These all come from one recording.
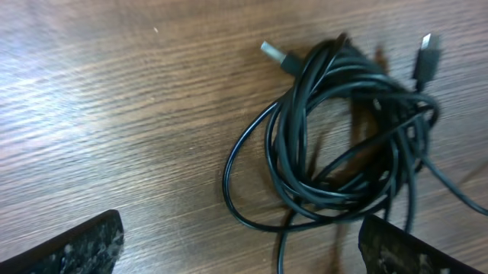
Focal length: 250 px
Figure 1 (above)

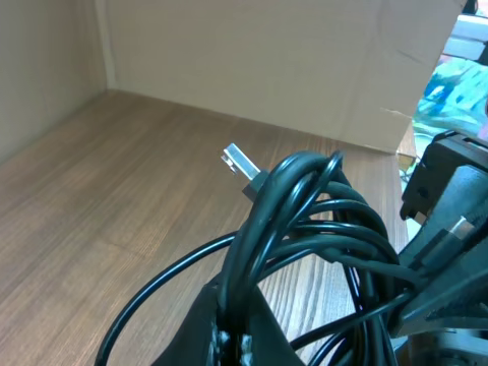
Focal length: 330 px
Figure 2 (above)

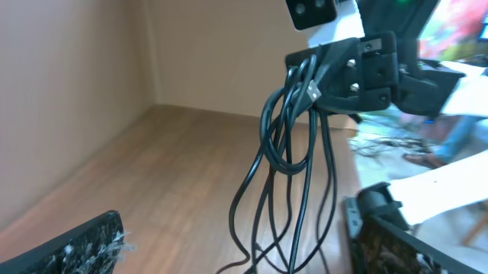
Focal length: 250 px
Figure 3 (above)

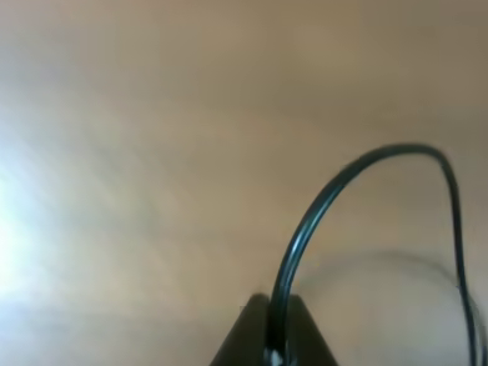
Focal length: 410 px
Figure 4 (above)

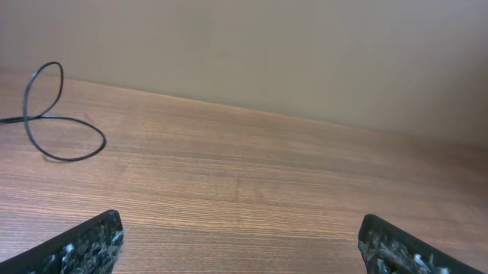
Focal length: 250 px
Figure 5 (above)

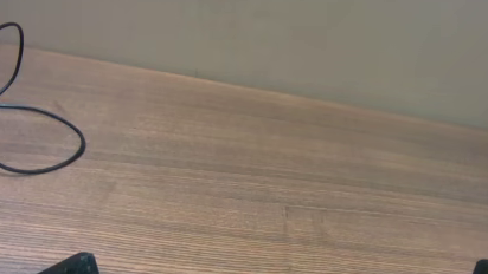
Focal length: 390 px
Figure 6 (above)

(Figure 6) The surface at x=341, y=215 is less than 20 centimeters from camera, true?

no

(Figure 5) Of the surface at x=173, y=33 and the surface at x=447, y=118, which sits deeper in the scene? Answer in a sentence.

Of the surface at x=173, y=33 and the surface at x=447, y=118, the camera is farther from the surface at x=447, y=118.

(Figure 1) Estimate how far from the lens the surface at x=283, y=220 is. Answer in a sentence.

The estimated depth of the surface at x=283, y=220 from the camera is 14.6 centimeters.

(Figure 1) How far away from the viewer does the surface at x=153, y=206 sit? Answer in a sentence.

Relative to the camera, the surface at x=153, y=206 sits at a depth of 13.2 centimeters.

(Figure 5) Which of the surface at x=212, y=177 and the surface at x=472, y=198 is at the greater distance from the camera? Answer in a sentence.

Of the surface at x=212, y=177 and the surface at x=472, y=198, the more remote from the camera is the surface at x=472, y=198.

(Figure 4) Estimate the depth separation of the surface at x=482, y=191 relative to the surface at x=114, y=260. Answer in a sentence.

The additional distance from the camera to the surface at x=482, y=191, beyond the surface at x=114, y=260, is 4.1 centimeters.

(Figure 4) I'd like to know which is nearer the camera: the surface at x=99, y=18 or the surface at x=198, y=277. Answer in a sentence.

Of the surface at x=99, y=18 and the surface at x=198, y=277, the camera is closer to the surface at x=198, y=277.

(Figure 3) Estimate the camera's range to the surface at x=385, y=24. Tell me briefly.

The surface at x=385, y=24 is at a depth of 26.4 centimeters.

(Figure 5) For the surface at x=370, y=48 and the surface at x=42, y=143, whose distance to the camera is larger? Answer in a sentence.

Looking at the surface at x=370, y=48 and the surface at x=42, y=143, the one further back is the surface at x=370, y=48.

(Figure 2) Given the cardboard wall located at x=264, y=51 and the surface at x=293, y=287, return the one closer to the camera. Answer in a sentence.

Comparing the cardboard wall located at x=264, y=51 and the surface at x=293, y=287, the smaller distance from the camera belongs to the surface at x=293, y=287.

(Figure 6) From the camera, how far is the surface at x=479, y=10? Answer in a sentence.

The distance between the camera and the surface at x=479, y=10 comes out to 56.0 centimeters.

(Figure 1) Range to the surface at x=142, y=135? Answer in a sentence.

The surface at x=142, y=135 lies at roughly 12.5 centimeters from the camera.

